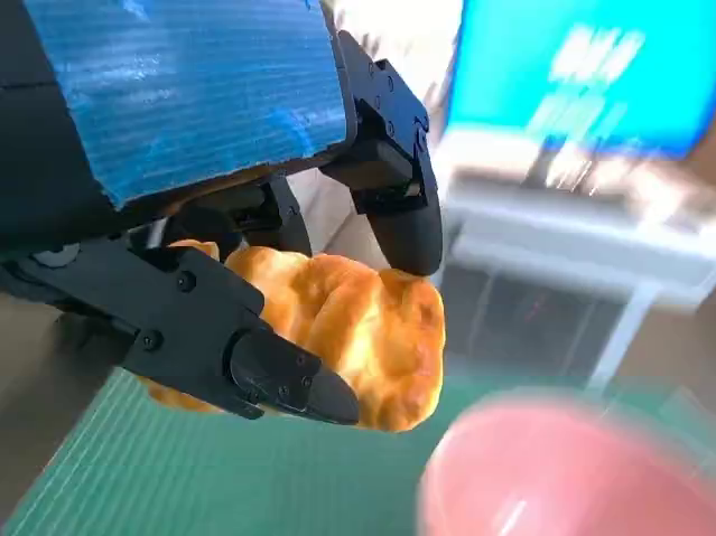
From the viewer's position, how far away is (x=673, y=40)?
3.015 feet

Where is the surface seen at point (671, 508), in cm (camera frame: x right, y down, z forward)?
(19.0, 14.6, 26.3)

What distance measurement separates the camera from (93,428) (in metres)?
0.35

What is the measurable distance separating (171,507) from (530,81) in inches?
41.05

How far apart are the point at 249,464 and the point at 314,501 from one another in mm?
61

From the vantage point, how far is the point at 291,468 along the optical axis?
0.35 metres

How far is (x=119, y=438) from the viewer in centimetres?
35.1

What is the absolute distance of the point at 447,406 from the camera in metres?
0.46

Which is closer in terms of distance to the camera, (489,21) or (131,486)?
(131,486)

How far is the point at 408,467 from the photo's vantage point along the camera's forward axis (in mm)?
374

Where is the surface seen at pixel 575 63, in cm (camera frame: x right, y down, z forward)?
(47.8, -45.1, 96.1)

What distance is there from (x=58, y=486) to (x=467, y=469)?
0.28 metres

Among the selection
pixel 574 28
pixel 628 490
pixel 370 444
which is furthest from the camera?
pixel 574 28

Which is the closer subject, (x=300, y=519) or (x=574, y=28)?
(x=300, y=519)

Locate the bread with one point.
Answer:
(359, 329)

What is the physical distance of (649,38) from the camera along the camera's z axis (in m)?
0.92

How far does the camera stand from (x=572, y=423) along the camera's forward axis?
303 mm

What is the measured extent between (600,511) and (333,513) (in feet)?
0.60

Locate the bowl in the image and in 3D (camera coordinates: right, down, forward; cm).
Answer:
(572, 471), at (14.6, 13.9, 29.6)
